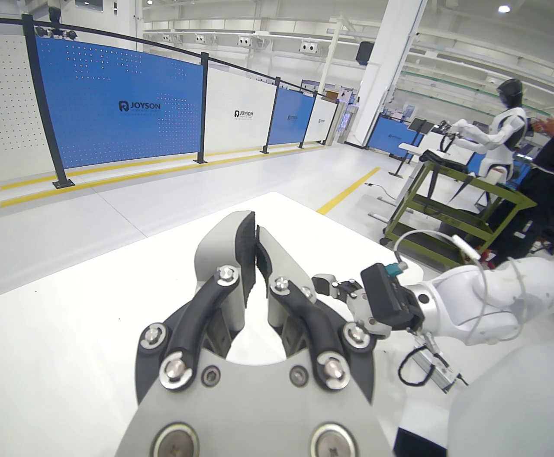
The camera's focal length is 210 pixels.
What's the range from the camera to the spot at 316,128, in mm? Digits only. 4614
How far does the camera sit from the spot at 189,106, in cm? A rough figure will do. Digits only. 221
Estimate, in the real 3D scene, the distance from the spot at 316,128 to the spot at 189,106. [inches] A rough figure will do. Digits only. 129
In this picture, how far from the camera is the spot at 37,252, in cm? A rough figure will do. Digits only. 107
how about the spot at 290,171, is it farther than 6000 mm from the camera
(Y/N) N
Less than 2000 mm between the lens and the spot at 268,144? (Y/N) N
